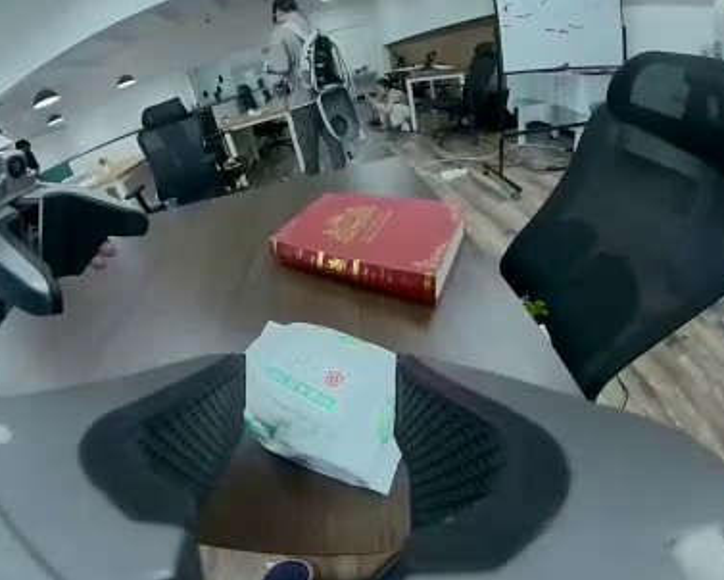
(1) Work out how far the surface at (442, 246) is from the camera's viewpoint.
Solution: 37.0 centimeters
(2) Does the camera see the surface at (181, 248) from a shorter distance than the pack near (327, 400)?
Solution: no
